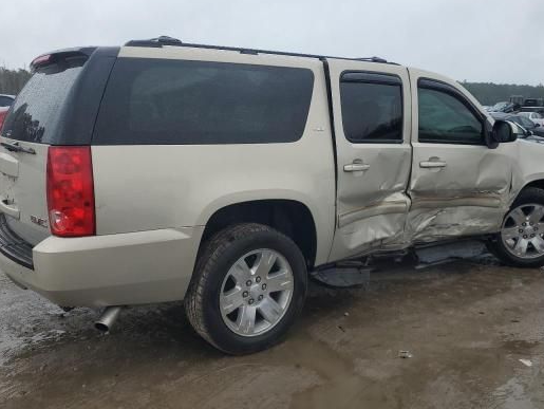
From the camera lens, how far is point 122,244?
301cm

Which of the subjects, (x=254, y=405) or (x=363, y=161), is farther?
(x=363, y=161)

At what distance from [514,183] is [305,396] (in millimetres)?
3092

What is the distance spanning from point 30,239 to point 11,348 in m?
0.91

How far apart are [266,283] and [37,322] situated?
1823 mm

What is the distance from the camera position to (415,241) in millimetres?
4560

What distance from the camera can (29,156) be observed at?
322 centimetres

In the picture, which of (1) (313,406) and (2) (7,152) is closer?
(1) (313,406)

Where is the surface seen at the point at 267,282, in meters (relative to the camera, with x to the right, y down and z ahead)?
(-0.03, 0.52, 3.61)

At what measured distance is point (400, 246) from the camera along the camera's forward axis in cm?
446

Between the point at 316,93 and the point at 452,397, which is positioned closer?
the point at 452,397

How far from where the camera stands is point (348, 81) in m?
4.03

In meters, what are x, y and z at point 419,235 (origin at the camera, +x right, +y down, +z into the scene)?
(1.25, 0.26, 4.56)

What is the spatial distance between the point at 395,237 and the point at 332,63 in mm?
1471

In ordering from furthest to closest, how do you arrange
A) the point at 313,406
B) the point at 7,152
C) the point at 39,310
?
the point at 39,310 → the point at 7,152 → the point at 313,406

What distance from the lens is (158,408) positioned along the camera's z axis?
2988 mm

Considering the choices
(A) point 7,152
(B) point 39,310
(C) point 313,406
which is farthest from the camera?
(B) point 39,310

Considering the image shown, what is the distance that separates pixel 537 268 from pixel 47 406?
181 inches

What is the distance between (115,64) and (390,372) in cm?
245

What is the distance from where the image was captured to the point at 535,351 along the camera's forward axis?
11.9ft

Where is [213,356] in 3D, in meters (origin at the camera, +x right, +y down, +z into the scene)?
(-0.38, 0.99, 3.58)

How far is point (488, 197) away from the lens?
4.84 m

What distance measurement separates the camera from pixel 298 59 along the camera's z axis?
3.84 m
